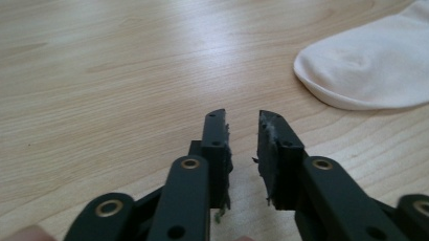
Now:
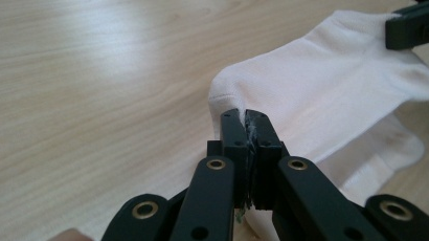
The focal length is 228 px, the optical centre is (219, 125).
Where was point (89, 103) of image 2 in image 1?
[238, 116]
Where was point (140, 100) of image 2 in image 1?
[299, 118]
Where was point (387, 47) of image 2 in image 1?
out of view
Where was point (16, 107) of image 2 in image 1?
[165, 114]
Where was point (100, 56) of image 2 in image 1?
[247, 59]
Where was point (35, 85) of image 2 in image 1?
[182, 90]
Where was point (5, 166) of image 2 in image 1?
[156, 183]
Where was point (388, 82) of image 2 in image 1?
out of view
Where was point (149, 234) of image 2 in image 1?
on the gripper
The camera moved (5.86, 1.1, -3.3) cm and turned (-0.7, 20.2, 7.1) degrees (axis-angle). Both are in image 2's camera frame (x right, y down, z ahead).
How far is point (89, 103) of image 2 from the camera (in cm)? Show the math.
In image 1: (238, 116)
Lens distortion: small
With the camera's turn undone = (238, 116) rotated by (0.7, -20.2, -7.1) degrees = (155, 116)
Shift in x = 155 - 89 = 66 px
Pixels from centre = 155 - 219 = -64 px
Depth = (focal length × move right - pixels from centre × move ahead) / shift = (228 × 5.86 - (-64) × (-3.3)) / 66 = (1336.08 - 211.2) / 66 = 1124.88 / 66 = 17.0 cm
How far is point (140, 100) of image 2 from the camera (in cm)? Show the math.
In image 1: (299, 118)
Lens distortion: small
With the camera's turn undone = (299, 118) rotated by (0.7, -20.2, -7.1) degrees = (214, 111)
Shift in x = 214 - 140 = 74 px
Pixels from centre = 214 - 219 = -5 px
Depth = (focal length × move right - pixels from centre × move ahead) / shift = (228 × 5.86 - (-5) × (-3.3)) / 74 = (1336.08 - 16.5) / 74 = 1319.58 / 74 = 17.8 cm
